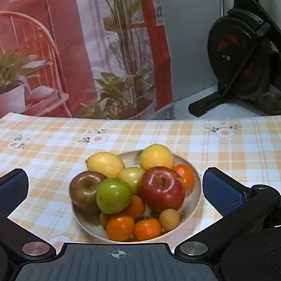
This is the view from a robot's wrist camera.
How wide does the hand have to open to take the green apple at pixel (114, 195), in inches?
Around 1.8 inches.

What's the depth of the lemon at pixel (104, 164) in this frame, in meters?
Around 0.405 meters.

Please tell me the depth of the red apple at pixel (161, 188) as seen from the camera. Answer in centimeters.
Around 33.3 centimeters.

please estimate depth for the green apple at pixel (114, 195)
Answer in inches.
Around 12.5 inches.

